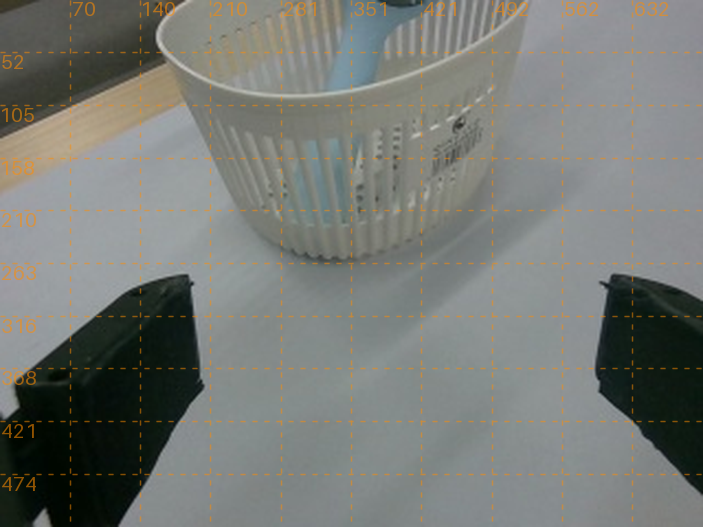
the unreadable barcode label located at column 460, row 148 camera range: 20.6 centimetres
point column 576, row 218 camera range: 25.1 centimetres
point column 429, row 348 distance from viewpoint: 21.4 centimetres
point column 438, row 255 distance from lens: 24.4 centimetres
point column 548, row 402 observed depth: 19.5 centimetres
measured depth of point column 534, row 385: 20.0 centimetres
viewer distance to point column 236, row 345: 22.3 centimetres
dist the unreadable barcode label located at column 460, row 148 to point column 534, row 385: 10.6 centimetres
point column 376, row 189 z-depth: 20.0 centimetres
